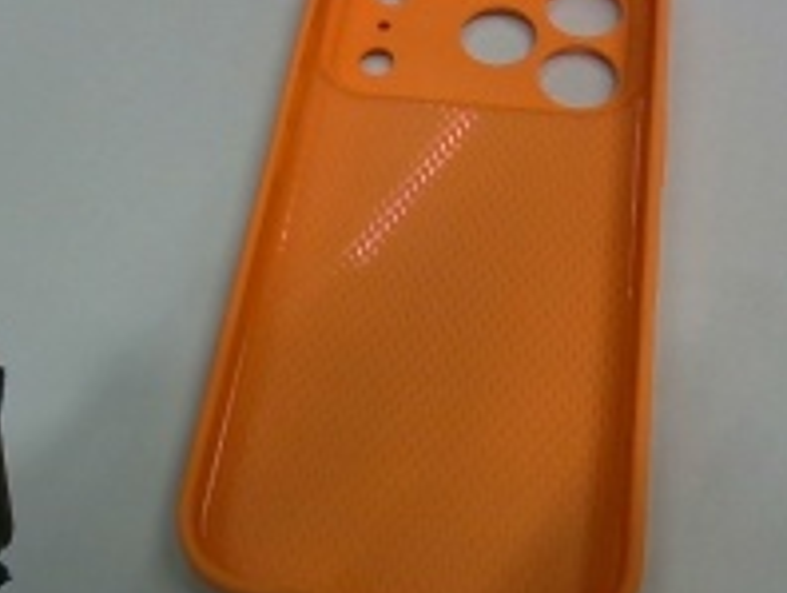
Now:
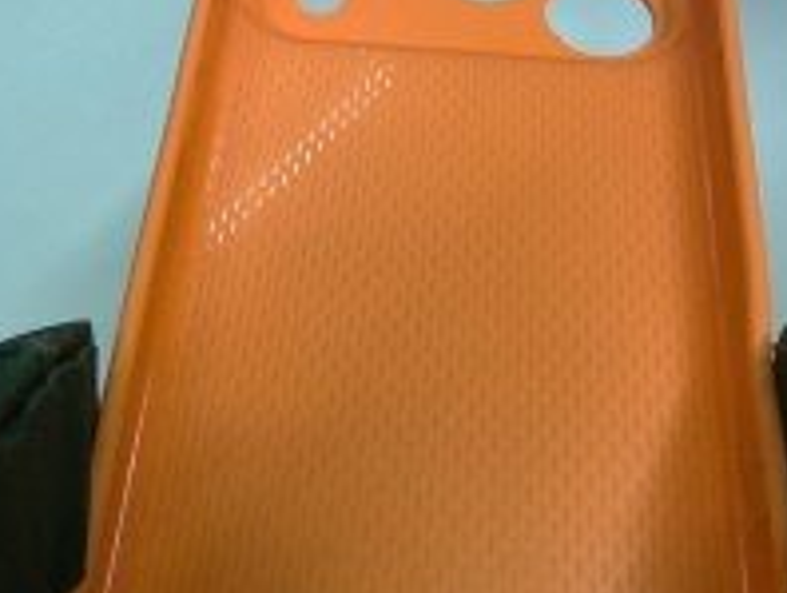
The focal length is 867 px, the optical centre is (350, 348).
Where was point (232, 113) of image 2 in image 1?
moved
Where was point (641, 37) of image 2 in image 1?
moved
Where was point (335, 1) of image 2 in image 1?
moved
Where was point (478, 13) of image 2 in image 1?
moved
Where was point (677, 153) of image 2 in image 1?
moved
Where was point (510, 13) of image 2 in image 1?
moved
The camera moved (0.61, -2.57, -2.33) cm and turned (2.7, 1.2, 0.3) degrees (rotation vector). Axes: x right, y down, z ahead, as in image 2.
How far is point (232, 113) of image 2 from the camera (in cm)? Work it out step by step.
Same point in image 1: it moved, so can't triangulate
Depth by eye ≈ 10.9 cm
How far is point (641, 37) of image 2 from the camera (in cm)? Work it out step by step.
Same point in image 1: it moved, so can't triangulate
Depth by eye ≈ 11.6 cm
